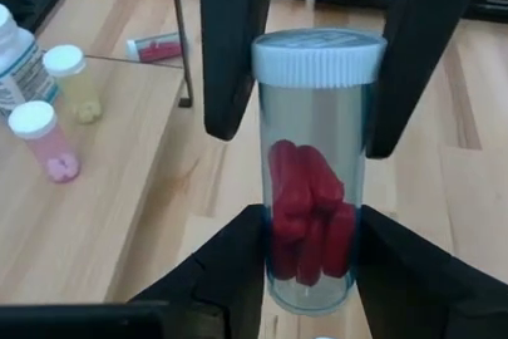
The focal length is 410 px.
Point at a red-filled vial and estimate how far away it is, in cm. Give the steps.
Location: (158, 48)
Edge pixels: (127, 53), (181, 44)
Size in pixels = sqrt((181 - 127)**2 + (53 - 44)**2) = 55 px
True size ~ 5.8 cm
Depth = focal length * true size / size in pixels = 410 * 5.8 / 55 = 43.2 cm
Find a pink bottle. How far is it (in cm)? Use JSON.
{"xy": [33, 117], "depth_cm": 25.1}
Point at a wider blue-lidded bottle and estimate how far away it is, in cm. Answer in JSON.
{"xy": [314, 63], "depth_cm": 6.9}
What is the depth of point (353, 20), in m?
0.505
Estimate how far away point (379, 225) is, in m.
0.090
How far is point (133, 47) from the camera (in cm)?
42.1
